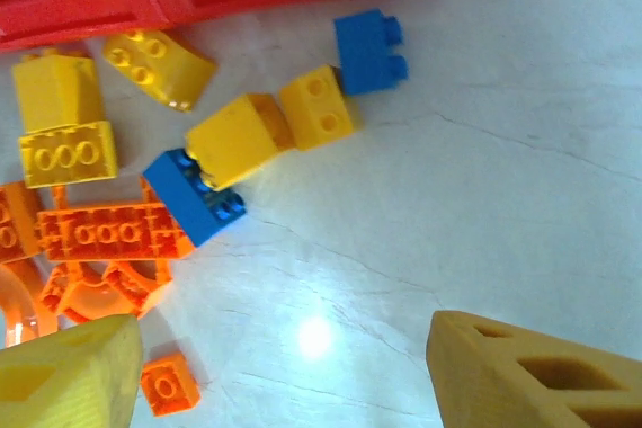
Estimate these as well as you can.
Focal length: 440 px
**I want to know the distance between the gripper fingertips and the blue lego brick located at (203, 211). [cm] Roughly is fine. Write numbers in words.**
thirteen centimetres

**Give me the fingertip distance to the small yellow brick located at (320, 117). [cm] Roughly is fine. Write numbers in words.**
eleven centimetres

